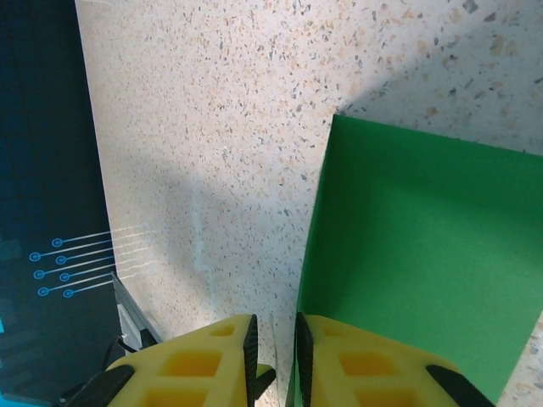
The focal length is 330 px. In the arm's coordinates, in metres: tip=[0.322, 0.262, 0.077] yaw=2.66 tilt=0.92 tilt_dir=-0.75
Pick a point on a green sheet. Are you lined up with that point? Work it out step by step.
Green sheet: at (425, 249)
Spot straight below the gripper: (405, 268)
Error right in the picture ~ 0.006 m
Error up in the picture ~ 0.010 m
Picture right, in the arm's axes = (cos(yaw), sin(yaw)) = (cos(2.66), sin(2.66)) = (-0.886, 0.463)
Picture up, in the arm's axes = (-sin(yaw), cos(yaw)) = (-0.463, -0.886)
Move = error right * picture right + error up * picture up = 0.006 * (-0.886, 0.463) + 0.010 * (-0.463, -0.886) = (-0.010, -0.006) m
Target = tip + move = (0.322, 0.262) + (-0.010, -0.006) = (0.312, 0.256) m
Distance to move = sqrt((-0.010)**2 + (-0.006)**2) = 0.012 m
Lined up (within 0.02 m)? 0.012 < 0.02, so yes
